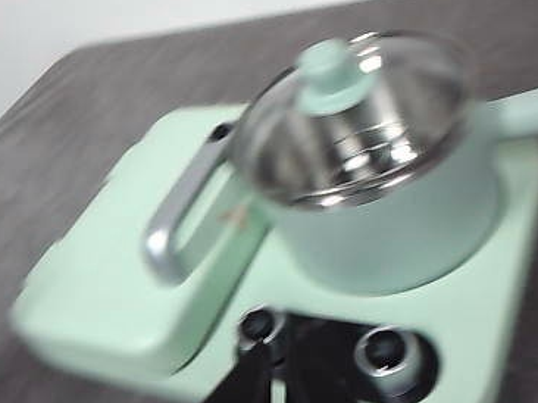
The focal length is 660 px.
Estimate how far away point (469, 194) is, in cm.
38.4
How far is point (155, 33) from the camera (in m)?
1.027
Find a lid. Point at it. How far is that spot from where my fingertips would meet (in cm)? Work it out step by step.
Where the fingertips would meet: at (280, 361), depth ~ 12.3 cm
Lid: at (366, 112), depth ~ 39.2 cm
Ahead = object depth - fingertip depth = 39.2 - 12.3 = 26.9 cm
Right of the fingertips ~ 5.3 cm
Down from the fingertips ~ -8.3 cm
Straight-line distance = sqrt(ahead**2 + right**2 + down**2) = sqrt(26.9**2 + 5.3**2 + (-8.3)**2) = 28.6 cm
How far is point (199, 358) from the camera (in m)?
0.432
